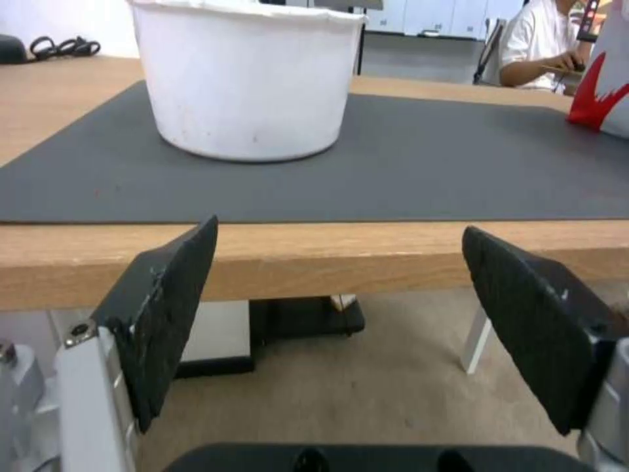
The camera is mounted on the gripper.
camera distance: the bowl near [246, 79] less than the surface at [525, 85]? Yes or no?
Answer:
yes
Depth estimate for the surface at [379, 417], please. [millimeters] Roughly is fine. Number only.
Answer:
1040
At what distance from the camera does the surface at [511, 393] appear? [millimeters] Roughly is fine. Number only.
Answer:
1153
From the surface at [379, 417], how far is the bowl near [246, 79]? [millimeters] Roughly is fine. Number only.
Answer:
990
